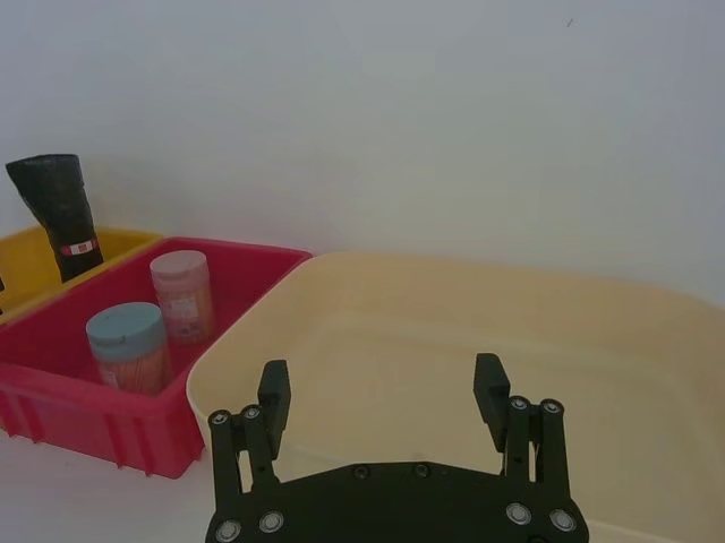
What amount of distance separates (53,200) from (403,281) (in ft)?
1.128

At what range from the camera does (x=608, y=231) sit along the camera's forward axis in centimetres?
36.8

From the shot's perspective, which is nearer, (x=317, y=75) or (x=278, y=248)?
(x=317, y=75)

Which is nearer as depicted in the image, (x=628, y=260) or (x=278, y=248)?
(x=628, y=260)

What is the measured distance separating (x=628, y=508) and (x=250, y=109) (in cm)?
43.0

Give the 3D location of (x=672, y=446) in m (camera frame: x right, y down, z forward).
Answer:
(0.207, 0.117, 0.295)

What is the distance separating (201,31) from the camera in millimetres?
408

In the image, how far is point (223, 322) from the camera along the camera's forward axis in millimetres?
458

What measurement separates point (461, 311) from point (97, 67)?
0.442 meters

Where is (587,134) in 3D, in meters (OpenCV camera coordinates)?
(0.175, -0.108, 0.346)

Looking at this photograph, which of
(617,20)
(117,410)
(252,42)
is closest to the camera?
(117,410)

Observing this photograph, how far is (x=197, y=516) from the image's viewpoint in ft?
0.875

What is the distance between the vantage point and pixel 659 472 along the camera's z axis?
28.1cm

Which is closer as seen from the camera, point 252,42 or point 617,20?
point 617,20

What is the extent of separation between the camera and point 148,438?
27.1 cm

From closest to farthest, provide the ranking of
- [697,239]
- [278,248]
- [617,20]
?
[617,20]
[697,239]
[278,248]

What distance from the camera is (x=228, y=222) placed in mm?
483

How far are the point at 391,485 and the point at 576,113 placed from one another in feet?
1.097

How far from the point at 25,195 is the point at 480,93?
42.1 cm

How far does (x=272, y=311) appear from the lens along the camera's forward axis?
14.37 inches

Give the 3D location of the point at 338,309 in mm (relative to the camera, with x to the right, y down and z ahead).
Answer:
(-26, 38, 452)

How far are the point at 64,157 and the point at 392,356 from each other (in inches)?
14.57

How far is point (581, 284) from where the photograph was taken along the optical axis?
1.240ft
